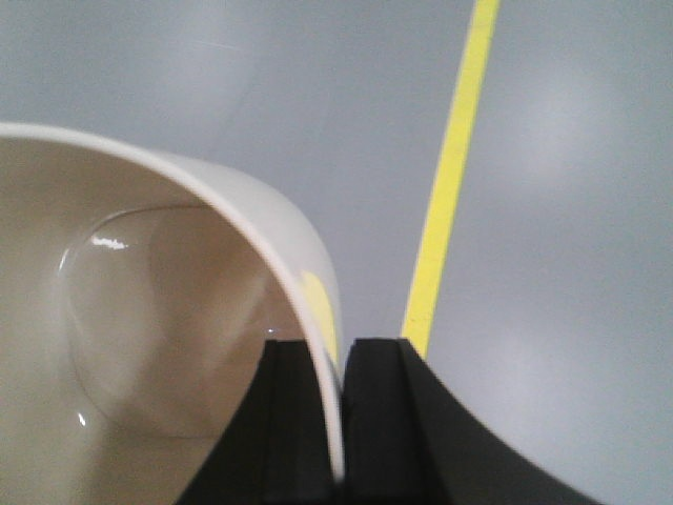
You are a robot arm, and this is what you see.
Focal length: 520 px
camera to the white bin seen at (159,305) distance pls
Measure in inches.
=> ~7.4 inches
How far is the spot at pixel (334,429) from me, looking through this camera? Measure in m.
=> ~0.084 metres
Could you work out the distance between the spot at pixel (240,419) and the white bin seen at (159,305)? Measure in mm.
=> ~114 millimetres
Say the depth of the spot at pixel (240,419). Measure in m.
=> ~0.085 metres
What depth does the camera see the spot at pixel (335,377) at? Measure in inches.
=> ~3.7 inches
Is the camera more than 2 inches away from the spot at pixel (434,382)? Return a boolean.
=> true
